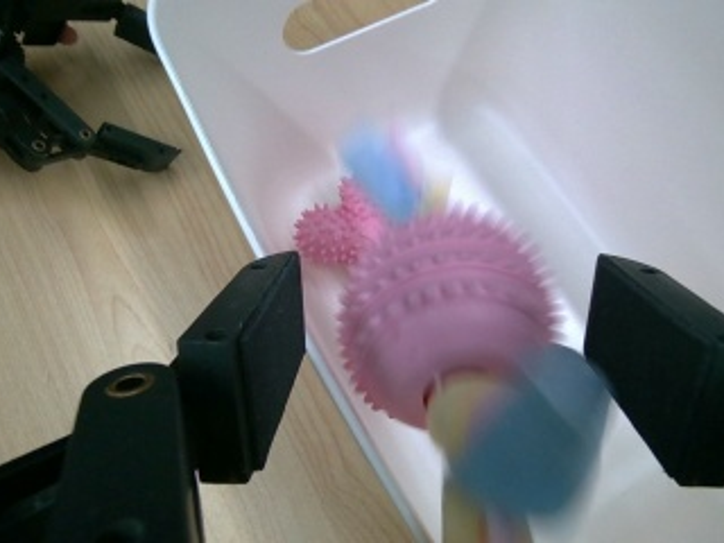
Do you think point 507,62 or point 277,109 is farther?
point 507,62

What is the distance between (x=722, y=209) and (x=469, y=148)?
0.14 metres

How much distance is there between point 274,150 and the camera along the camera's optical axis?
25.4cm

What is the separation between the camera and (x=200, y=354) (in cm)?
7.2

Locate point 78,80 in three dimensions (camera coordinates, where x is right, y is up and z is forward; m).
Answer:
(-0.176, 0.120, 0.323)

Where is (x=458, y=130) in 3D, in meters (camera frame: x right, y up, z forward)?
(0.060, 0.087, 0.298)

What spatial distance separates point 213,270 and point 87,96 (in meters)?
0.14

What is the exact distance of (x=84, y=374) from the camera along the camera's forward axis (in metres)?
0.26

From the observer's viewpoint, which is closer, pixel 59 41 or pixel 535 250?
pixel 535 250

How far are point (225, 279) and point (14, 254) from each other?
116 mm

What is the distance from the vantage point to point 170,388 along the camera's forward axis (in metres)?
0.07

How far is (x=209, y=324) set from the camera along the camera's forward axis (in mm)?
77

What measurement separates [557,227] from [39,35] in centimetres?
31.2

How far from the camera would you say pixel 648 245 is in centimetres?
24.3

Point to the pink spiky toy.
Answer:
[449,324]

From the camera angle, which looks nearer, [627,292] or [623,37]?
[627,292]

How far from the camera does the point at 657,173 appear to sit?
0.720 ft

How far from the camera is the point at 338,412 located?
252 mm
